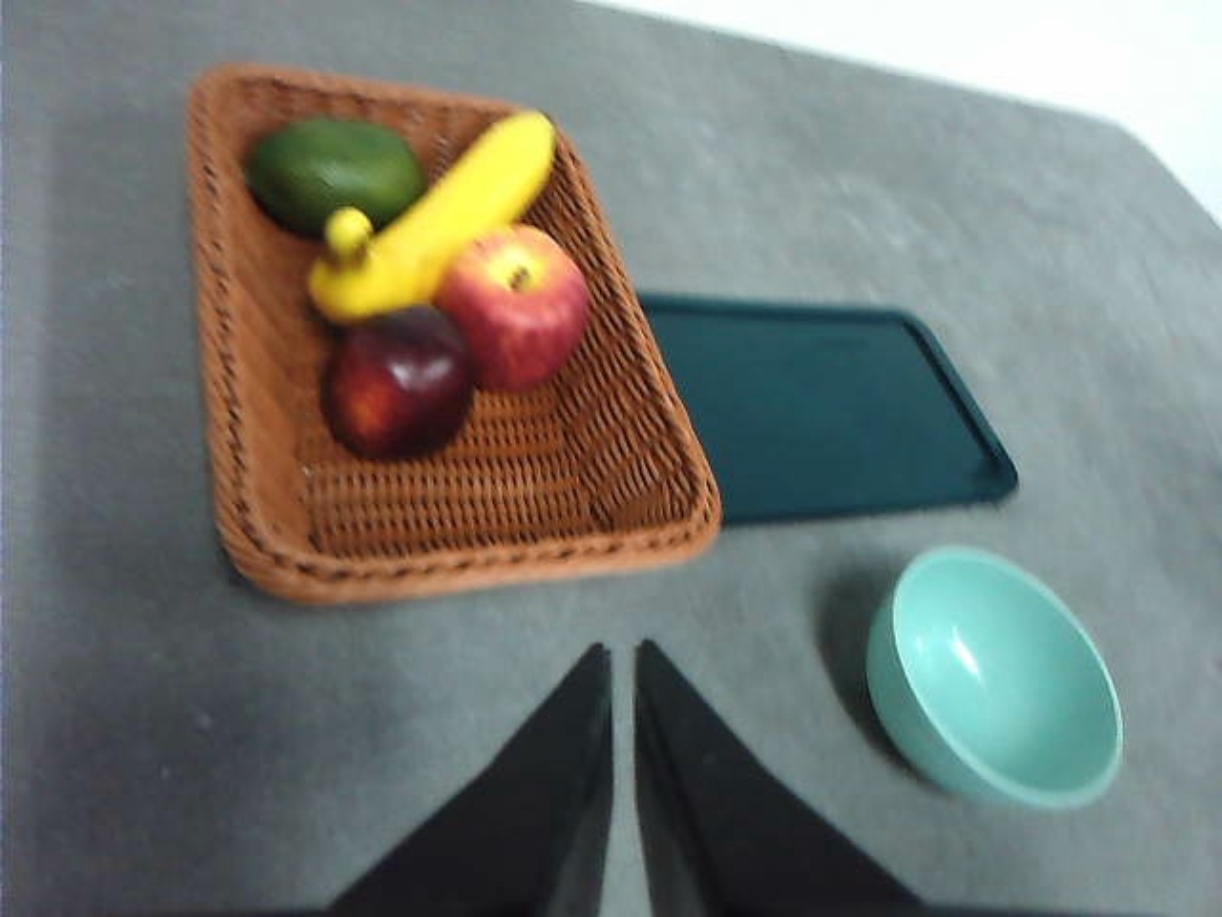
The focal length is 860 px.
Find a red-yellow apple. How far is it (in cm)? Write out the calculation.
Position in the image: (516, 295)
Edge pixels: (481, 236), (553, 373)
Span in pixels = √((553 - 481)² + (373 - 236)²) = 155 px
True span ≈ 7.0 cm
Distance = focal length × true span / span in pixels = 860 × 7.0 / 155 = 38.8 cm
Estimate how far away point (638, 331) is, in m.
0.416
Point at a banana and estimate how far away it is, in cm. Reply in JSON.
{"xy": [367, 276], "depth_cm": 36.0}
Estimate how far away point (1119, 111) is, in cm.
104.3
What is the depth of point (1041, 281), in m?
0.746
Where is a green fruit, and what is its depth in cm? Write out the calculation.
Position in the image: (316, 167)
Edge pixels: (251, 187), (417, 160)
Span in pixels = √((417 - 251)² + (187 - 160)²) = 168 px
True span ≈ 8.0 cm
Distance = focal length × true span / span in pixels = 860 × 8.0 / 168 = 41.0 cm
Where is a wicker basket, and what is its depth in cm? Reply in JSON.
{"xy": [575, 476], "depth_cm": 42.0}
